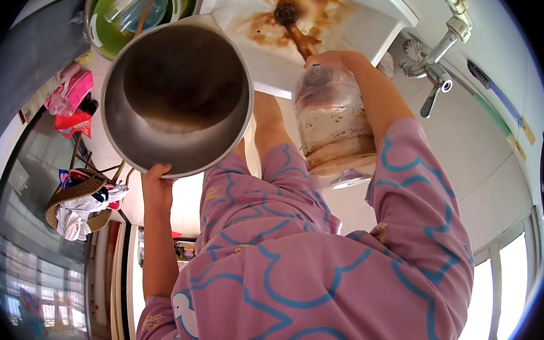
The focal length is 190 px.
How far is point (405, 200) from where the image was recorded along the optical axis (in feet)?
0.563

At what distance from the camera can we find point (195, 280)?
0.184 meters

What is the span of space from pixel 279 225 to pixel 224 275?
12.6cm

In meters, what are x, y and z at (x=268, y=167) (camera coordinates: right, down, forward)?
(-0.011, -0.008, 0.567)

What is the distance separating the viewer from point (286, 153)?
22.16 inches

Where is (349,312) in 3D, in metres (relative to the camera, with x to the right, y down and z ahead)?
(0.068, 0.120, 0.118)

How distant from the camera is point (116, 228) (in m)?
2.054

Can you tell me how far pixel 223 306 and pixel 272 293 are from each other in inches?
1.98

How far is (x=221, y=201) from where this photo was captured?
461 mm

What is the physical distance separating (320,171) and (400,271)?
352 millimetres

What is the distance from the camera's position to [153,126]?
1.156 feet

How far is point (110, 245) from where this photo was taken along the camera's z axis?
1.842 meters

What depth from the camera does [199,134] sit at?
388 millimetres

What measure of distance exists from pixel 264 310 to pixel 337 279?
7.4 centimetres

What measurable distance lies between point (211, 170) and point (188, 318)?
17.32 inches

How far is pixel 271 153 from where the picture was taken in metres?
0.577

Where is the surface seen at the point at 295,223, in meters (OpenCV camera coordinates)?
(0.040, 0.087, 0.304)
